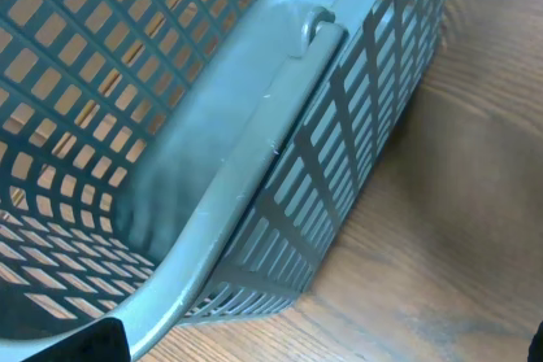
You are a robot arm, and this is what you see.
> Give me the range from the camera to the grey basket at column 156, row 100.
17.4 inches.
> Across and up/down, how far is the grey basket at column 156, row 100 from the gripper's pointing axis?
Left: 7.0 inches, down: 1.4 inches.
